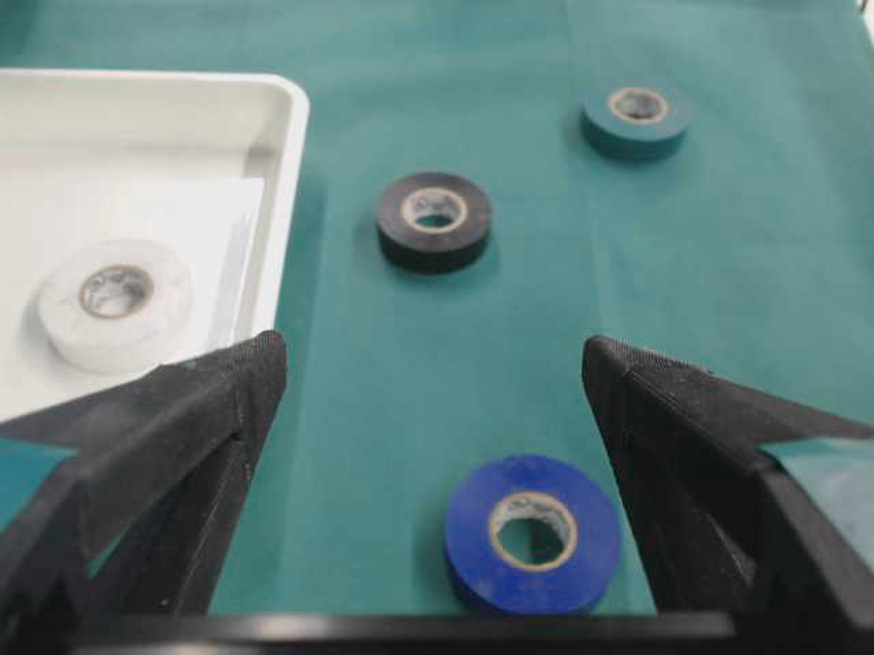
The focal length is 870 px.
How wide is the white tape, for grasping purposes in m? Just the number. 0.075
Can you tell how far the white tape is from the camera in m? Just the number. 0.451
